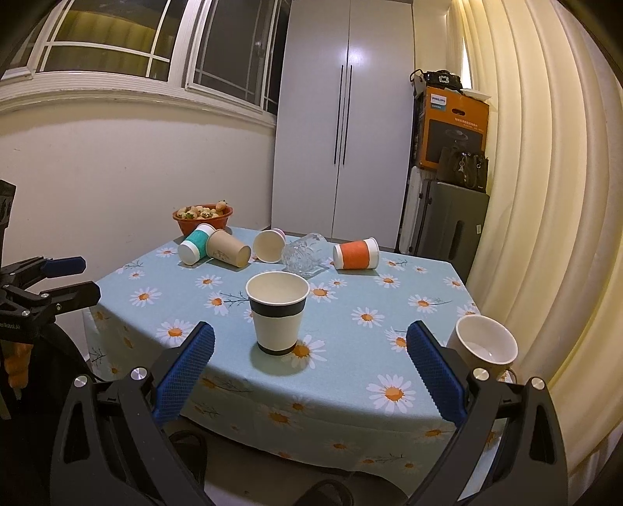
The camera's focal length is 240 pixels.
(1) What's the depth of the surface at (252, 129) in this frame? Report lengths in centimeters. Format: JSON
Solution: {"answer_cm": 137.9}
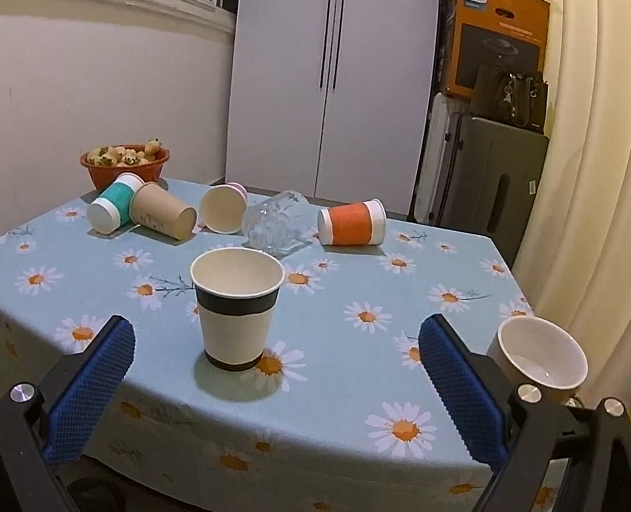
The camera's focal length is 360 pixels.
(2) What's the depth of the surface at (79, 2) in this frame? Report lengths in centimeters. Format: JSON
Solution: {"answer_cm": 60.0}
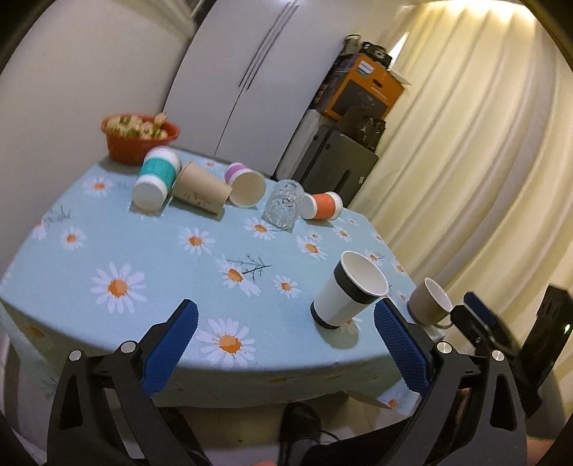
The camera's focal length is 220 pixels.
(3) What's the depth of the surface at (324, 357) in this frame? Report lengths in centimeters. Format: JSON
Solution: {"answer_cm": 24.1}
